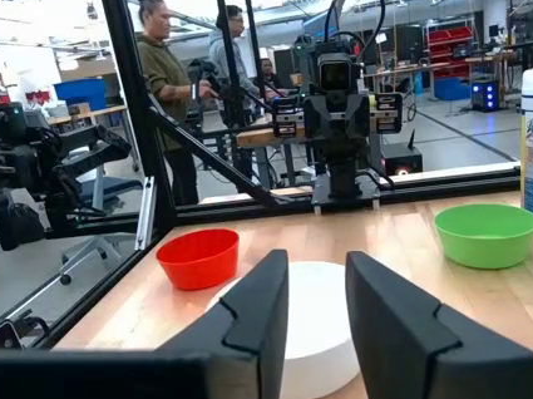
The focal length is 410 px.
> Does the red bowl at pixel (x=202, y=270) measure narrower than 20 centimetres?
Yes
> Consider the red bowl at pixel (x=202, y=270). Is the green bowl at pixel (x=473, y=240) to its right or its left in the image?
right
